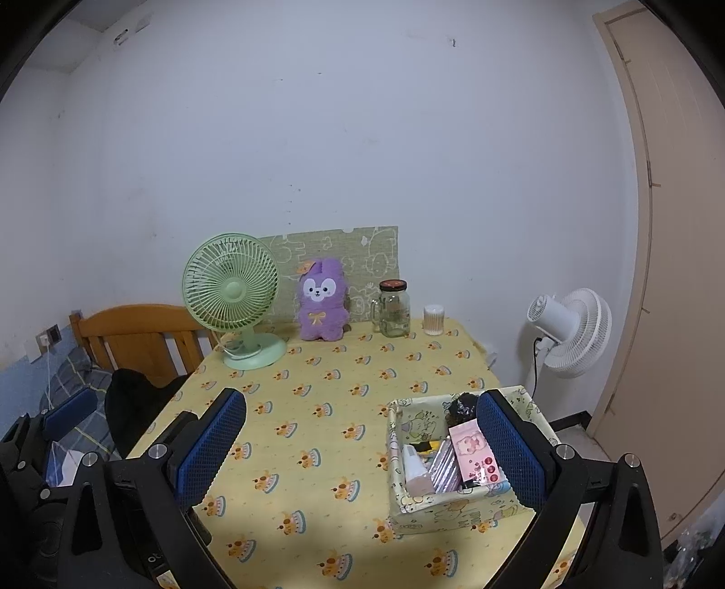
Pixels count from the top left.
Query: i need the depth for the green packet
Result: I can't find the green packet in this picture.
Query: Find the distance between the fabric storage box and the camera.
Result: 21 cm or so.
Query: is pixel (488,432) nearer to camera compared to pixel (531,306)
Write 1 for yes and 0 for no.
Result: 1
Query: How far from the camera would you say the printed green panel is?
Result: Approximately 77 cm.
